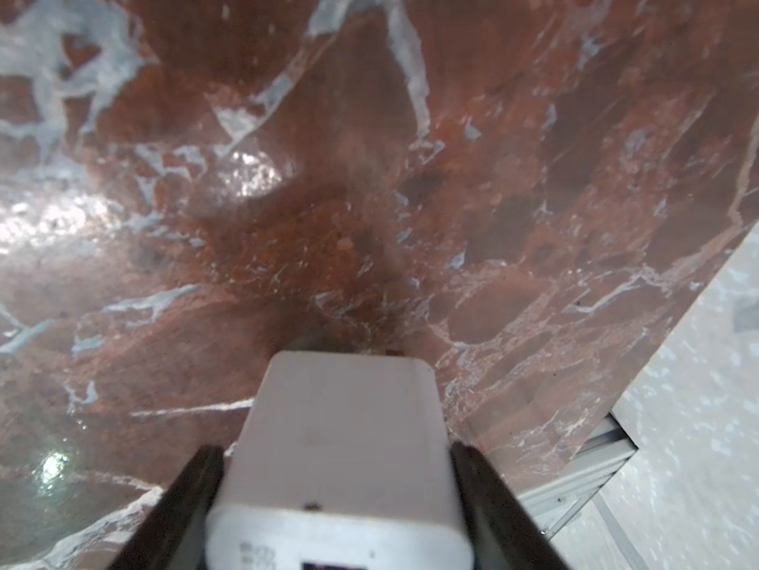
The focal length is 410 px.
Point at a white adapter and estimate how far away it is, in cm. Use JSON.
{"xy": [336, 505], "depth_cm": 7.2}
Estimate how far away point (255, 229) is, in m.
0.094
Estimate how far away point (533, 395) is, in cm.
20.9
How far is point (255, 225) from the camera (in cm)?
9.4
